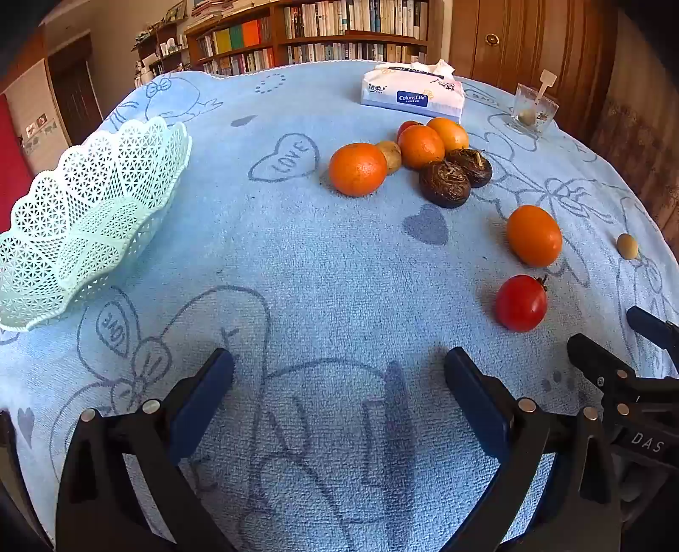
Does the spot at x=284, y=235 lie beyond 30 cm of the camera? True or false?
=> False
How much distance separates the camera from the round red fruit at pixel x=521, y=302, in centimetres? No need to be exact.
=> 10 cm
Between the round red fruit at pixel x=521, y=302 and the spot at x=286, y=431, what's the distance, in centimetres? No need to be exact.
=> 12 cm
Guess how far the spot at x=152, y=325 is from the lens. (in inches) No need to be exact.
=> 5 in
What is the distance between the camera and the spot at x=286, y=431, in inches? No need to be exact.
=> 4 in
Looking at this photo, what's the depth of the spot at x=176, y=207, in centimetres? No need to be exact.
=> 17 cm
